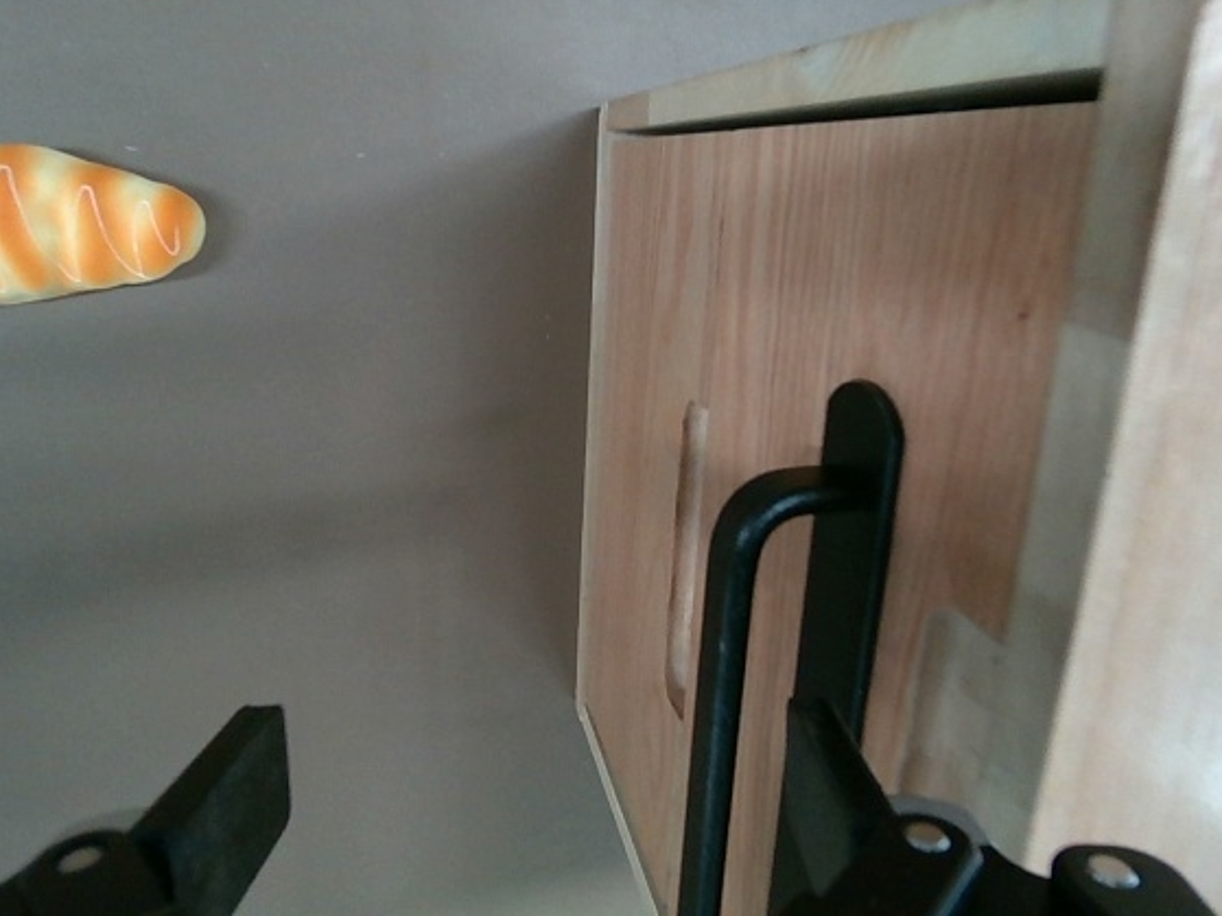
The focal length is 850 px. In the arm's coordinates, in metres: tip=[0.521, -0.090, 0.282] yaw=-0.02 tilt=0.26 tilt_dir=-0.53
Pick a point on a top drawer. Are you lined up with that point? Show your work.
Top drawer: pixel (829, 458)
Where the gripper would land: (437, 353)
Error right in the image ≈ 0.078 m
Error up in the image ≈ 0.026 m, after correcting for the viewing angle (in raw pixels, the point is below the landing spot)
Image right, in the arm's axes = (cos(yaw), sin(yaw)) = (cos(-0.02), sin(-0.02)) = (1.000, -0.020)
Image up, in the arm's axes = (-sin(yaw), cos(yaw)) = (0.020, 1.000)
Move = error right × image right + error up × image up = 0.078 × (1.000, -0.020) + 0.026 × (0.020, 1.000) = (0.079, 0.024) m
Target = tip + move = (0.521, -0.090) + (0.079, 0.024) = (0.600, -0.066) m
Distance to move = √(0.079² + 0.024²) = 0.083 m
Lined up (within 0.02 m)? 0.083 ≥ 0.02, so no
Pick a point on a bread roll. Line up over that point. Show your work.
Bread roll: pixel (33, 228)
Where the gripper would land: (437, 353)
Error right in the image ≈ -0.156 m
Error up in the image ≈ 0.070 m
Image right, in the arm's axes = (cos(yaw), sin(yaw)) = (cos(-0.02), sin(-0.02)) = (1.000, -0.020)
Image up, in the arm's axes = (-sin(yaw), cos(yaw)) = (0.020, 1.000)
Move = error right × image right + error up × image up = -0.156 × (1.000, -0.020) + 0.070 × (0.020, 1.000) = (-0.155, 0.073) m
Target = tip + move = (0.521, -0.090) + (-0.155, 0.073) = (0.366, -0.017) m
Distance to move = √((-0.155)² + 0.073²) = 0.171 m
Lined up already (within 0.02 m)? 0.171 ≥ 0.02, so no
